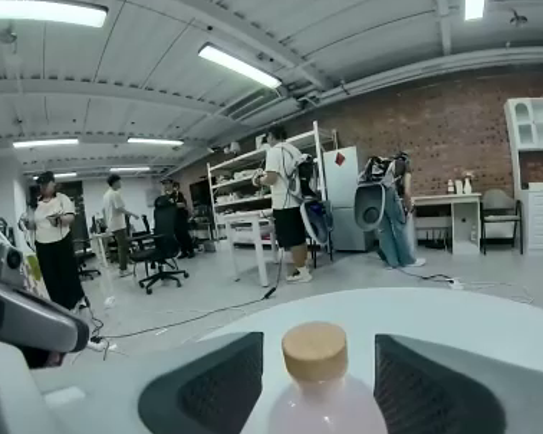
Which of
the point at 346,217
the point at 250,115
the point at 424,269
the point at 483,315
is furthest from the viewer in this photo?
the point at 250,115

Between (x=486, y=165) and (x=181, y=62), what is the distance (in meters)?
4.372

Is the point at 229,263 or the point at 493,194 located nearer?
the point at 493,194

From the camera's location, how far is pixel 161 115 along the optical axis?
4.137m

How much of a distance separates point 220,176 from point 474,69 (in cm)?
526.5

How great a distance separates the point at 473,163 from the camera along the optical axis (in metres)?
2.136

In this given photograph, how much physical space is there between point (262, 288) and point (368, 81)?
3.145m

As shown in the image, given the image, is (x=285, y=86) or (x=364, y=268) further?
(x=285, y=86)

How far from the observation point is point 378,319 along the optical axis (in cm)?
27.7

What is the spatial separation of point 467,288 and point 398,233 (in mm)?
898

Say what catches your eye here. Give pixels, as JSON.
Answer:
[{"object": "tan cap", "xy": [315, 354]}]

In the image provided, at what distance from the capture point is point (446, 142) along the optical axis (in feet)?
7.764

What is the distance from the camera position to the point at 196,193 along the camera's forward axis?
5960 millimetres

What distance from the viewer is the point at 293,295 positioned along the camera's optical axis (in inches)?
75.53

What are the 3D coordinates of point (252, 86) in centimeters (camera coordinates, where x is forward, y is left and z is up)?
(351.0, 39.6, 222.7)

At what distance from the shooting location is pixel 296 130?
4074 mm

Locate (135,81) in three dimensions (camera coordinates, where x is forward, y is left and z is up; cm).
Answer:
(281.6, 208.5, 199.4)

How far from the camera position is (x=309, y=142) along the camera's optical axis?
142.19 inches
